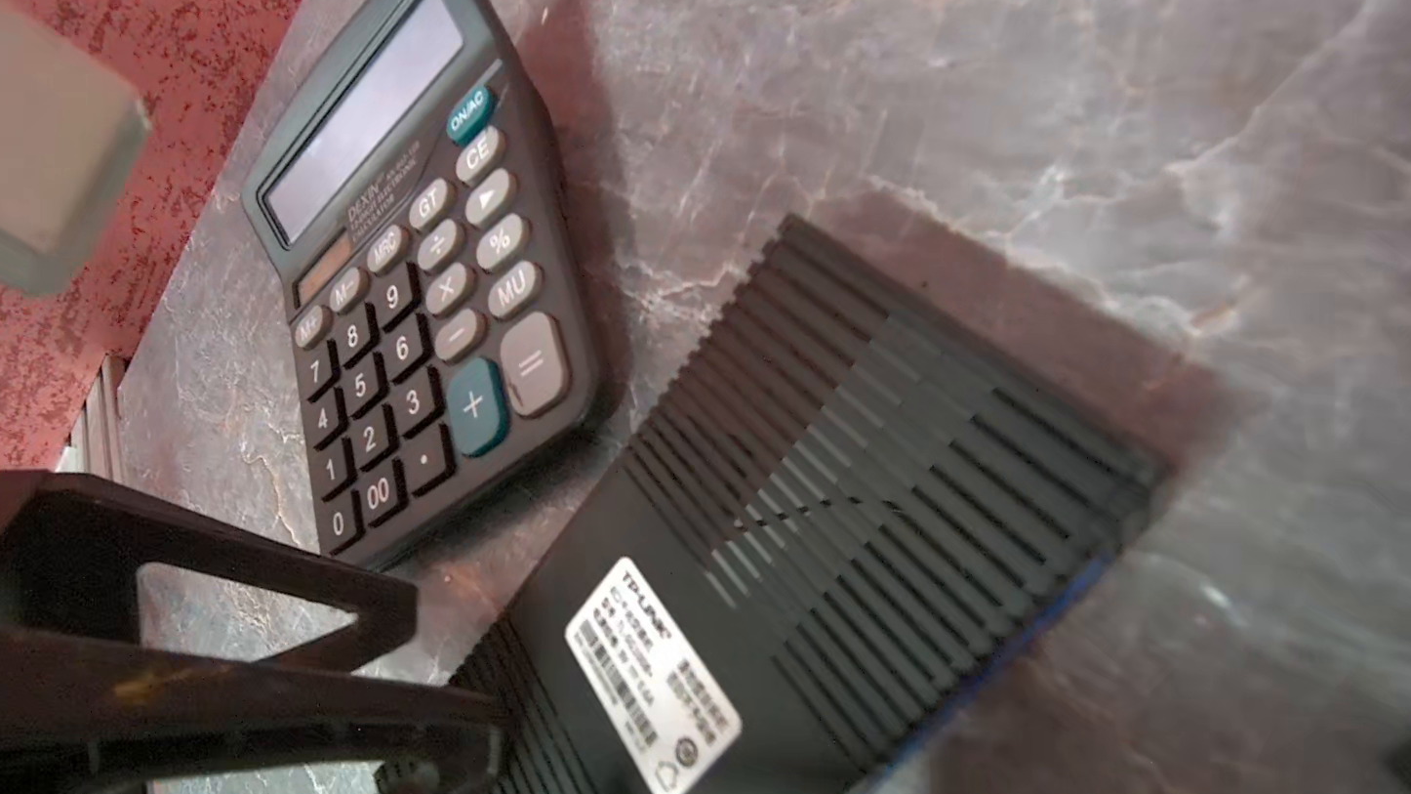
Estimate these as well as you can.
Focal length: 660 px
**Would the switch have to move leftward in the image to sit directly above or below the calculator?**
yes

**If the aim is to nudge the calculator so it ends up nearer the switch, should the gripper contact the calculator on its left or right side from the camera's perspective?**
left

**With depth measured from the camera, does `depth(the switch) > depth(the calculator)` hold?**
no

**Suppose a sound pulse were emitted from the camera. Which would it hit sooner, the switch or the calculator?**
the switch

